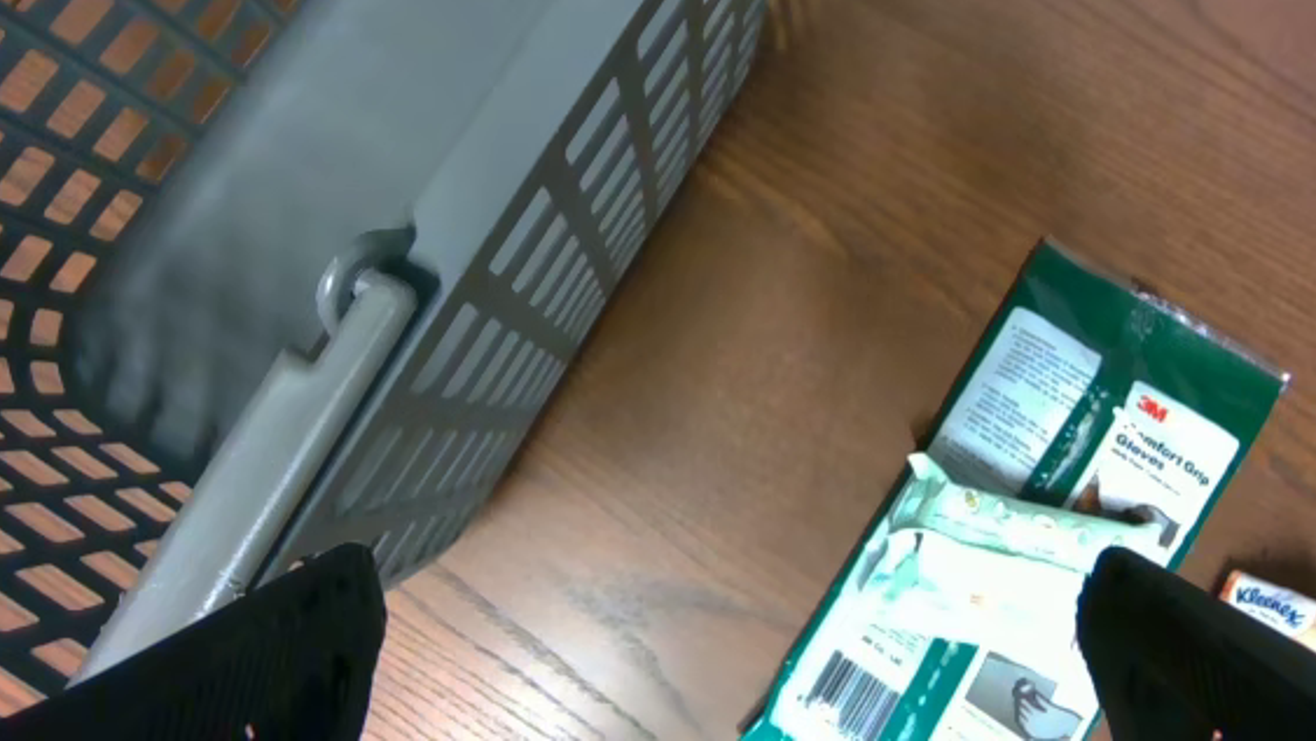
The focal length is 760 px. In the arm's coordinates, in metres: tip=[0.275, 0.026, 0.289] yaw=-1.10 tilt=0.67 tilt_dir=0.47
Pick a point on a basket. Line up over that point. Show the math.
Basket: at (314, 216)
Spot straight below the gripper: (718, 515)
Gap right in the image ≈ -0.217 m
Gap up in the image ≈ 0.152 m
Image right, in the arm's axes = (cos(yaw), sin(yaw)) = (cos(-1.10), sin(-1.10)) = (0.454, -0.891)
Image up, in the arm's axes = (-sin(yaw), cos(yaw)) = (0.891, 0.454)
Move = gap right · image right + gap up · image up = -0.217 · (0.454, -0.891) + 0.152 · (0.891, 0.454) = (0.037, 0.262) m
Target = tip + move = (0.275, 0.026) + (0.037, 0.262) = (0.312, 0.288) m
Distance to move = √(0.037² + 0.262²) = 0.265 m
Lined up before moving (within 0.02 m)? 0.265 ≥ 0.02, so no
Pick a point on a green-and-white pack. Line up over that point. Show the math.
Green-and-white pack: at (1099, 421)
Spot straight below the gripper: (718, 515)
Gap right in the image ≈ 0.190 m
Gap up in the image ≈ 0.048 m
Image right, in the arm's axes = (cos(yaw), sin(yaw)) = (cos(-1.10), sin(-1.10)) = (0.454, -0.891)
Image up, in the arm's axes = (-sin(yaw), cos(yaw)) = (0.891, 0.454)
Move = gap right · image right + gap up · image up = 0.190 · (0.454, -0.891) + 0.048 · (0.891, 0.454) = (0.129, -0.147) m
Target = tip + move = (0.275, 0.026) + (0.129, -0.147) = (0.404, -0.121) m
Distance to move = √(0.129² + (-0.147)²) = 0.196 m
Lined up before moving (within 0.02 m)? 0.196 ≥ 0.02, so no
